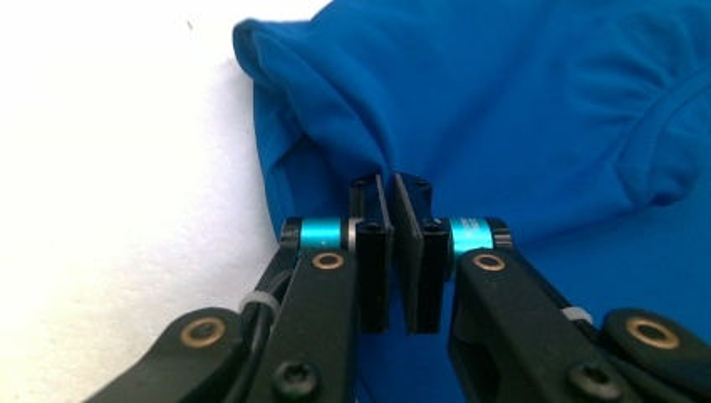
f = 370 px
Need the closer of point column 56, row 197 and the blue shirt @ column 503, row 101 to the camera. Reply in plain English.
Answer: It's point column 56, row 197.
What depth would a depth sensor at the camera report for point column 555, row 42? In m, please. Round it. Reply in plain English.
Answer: I'd say 0.16 meters.
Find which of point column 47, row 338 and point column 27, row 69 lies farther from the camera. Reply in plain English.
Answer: My answer is point column 27, row 69.
